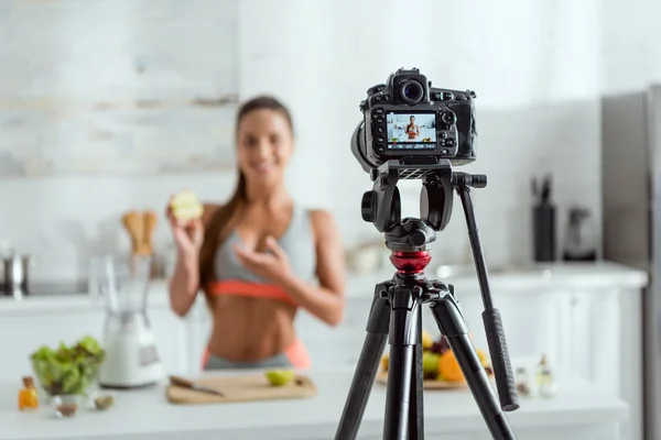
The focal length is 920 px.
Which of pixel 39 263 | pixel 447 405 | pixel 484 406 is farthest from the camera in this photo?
pixel 39 263

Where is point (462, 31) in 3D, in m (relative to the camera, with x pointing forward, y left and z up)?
(3.93, -0.56, 0.81)

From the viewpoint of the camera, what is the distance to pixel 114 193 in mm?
3758

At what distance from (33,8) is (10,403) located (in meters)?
2.22

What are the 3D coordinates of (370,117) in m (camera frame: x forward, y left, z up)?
(1.25, -0.05, 0.14)

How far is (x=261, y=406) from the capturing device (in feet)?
6.23

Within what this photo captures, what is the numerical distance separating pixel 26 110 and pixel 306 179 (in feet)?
3.84

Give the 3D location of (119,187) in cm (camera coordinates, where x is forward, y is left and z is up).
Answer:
(376, 86, 13)

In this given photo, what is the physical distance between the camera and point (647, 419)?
3564 millimetres

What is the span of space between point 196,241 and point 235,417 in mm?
667

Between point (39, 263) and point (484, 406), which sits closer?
point (484, 406)

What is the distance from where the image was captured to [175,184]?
12.4 feet

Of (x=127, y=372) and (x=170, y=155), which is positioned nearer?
(x=127, y=372)

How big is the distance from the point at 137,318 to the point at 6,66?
2.07 m

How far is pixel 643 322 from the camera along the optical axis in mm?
3561

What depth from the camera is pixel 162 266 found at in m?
3.71

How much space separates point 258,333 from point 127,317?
1.72ft

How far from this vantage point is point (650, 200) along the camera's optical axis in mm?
3520

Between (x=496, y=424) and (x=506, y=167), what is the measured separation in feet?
9.27

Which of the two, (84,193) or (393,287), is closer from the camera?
(393,287)

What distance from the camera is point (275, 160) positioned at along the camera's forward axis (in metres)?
2.57

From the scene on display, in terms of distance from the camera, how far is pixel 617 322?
356 cm

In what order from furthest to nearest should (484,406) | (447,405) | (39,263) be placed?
1. (39,263)
2. (447,405)
3. (484,406)
